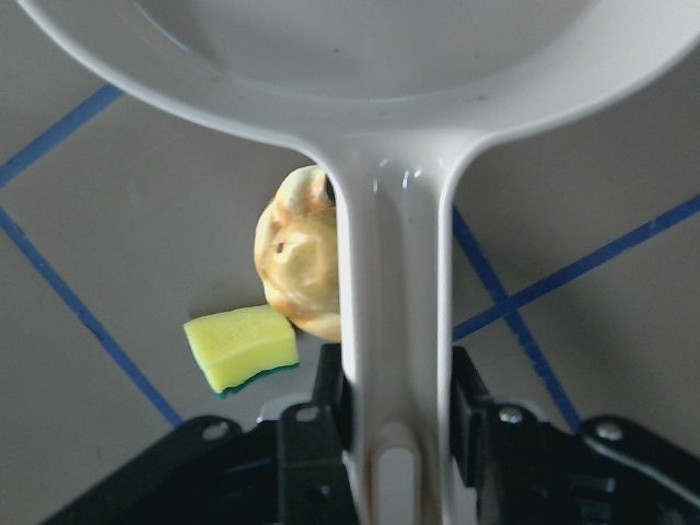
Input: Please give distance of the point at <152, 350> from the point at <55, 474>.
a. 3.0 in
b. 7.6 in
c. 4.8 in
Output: c
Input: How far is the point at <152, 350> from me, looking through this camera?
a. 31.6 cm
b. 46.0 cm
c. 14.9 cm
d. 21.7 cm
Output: a
